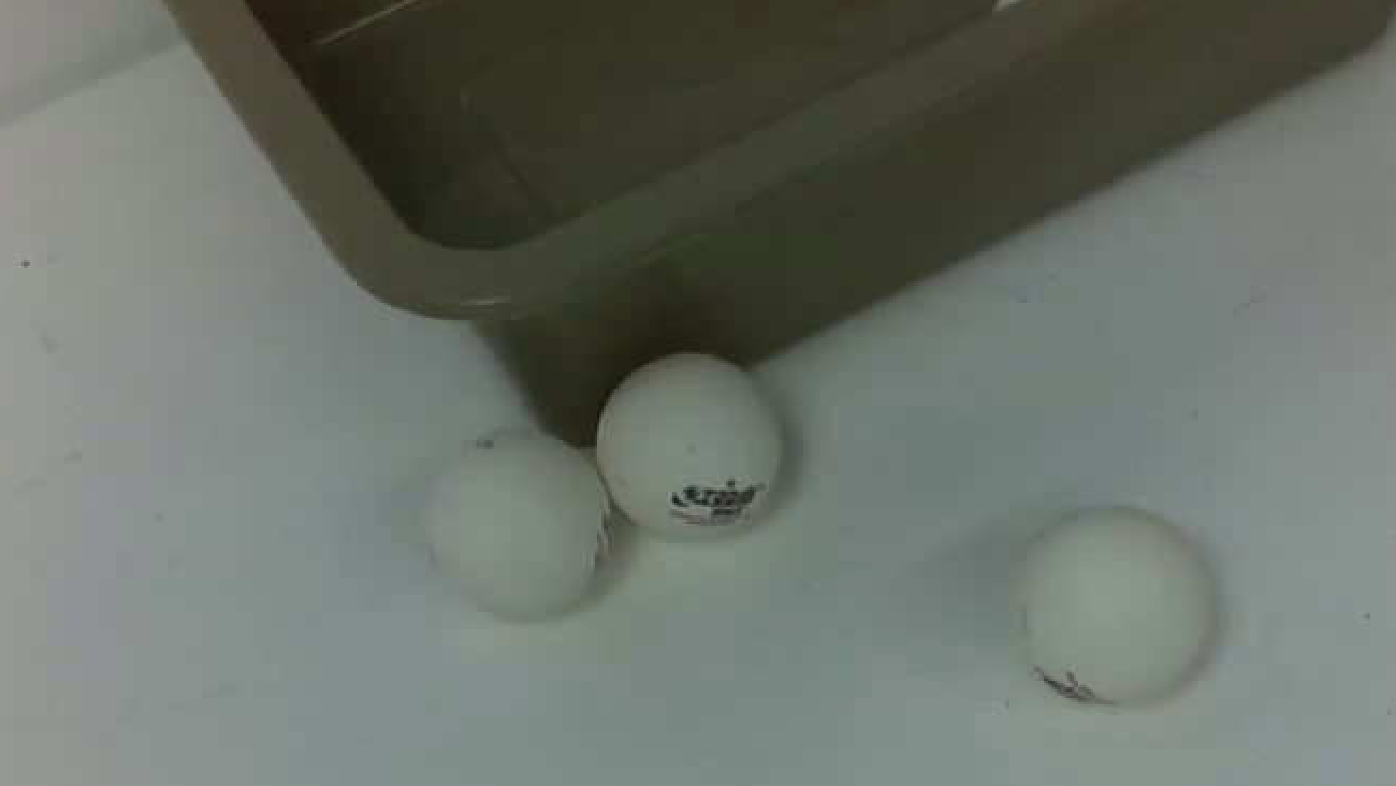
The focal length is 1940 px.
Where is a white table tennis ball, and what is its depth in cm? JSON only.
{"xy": [1115, 589], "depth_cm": 37.1}
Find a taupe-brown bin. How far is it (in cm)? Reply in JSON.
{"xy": [647, 95], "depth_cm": 50.5}
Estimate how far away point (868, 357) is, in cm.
45.3
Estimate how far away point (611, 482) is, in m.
0.410
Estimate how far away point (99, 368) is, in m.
0.472
